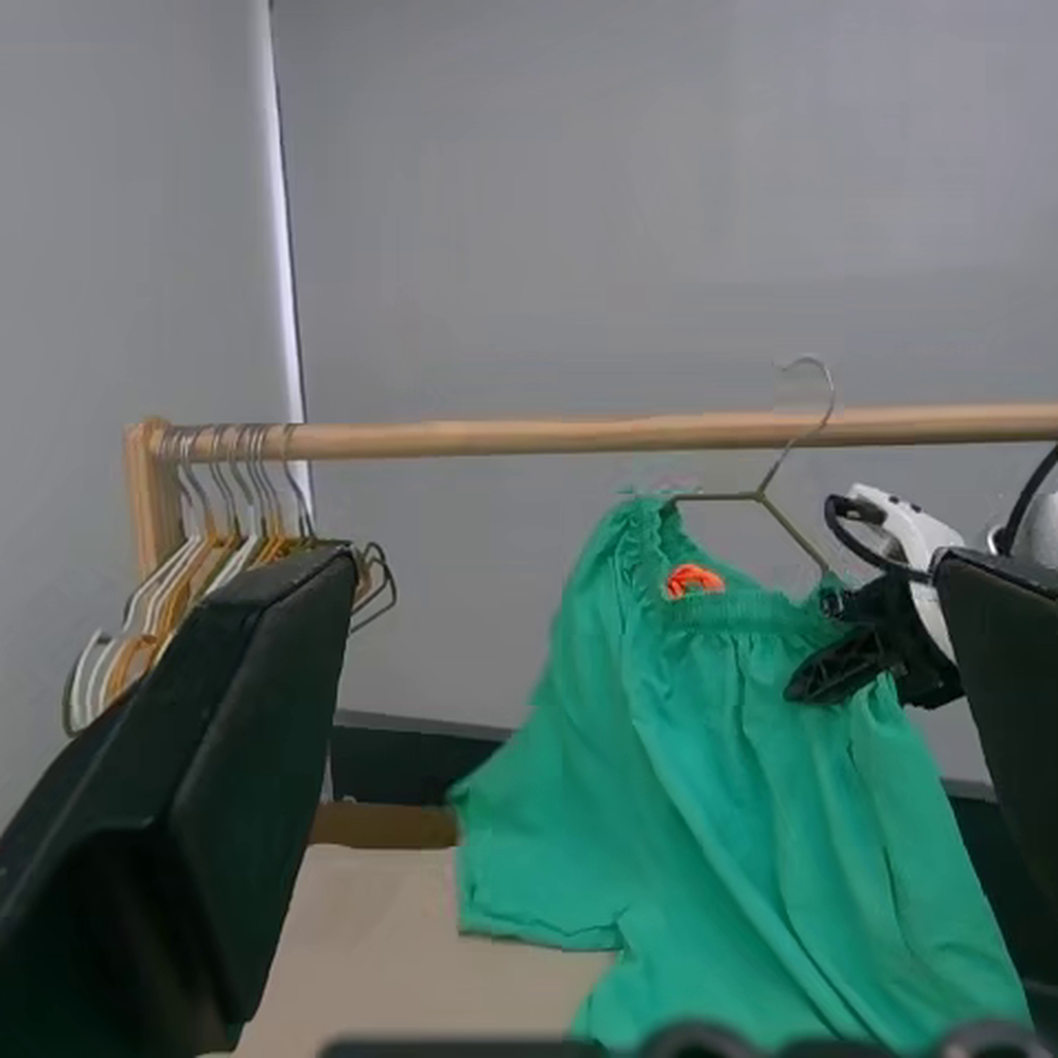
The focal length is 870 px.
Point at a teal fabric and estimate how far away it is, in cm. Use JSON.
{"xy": [761, 849], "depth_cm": 50.3}
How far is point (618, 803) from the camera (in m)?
0.566
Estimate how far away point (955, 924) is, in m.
0.435
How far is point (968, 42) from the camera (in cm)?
94.3
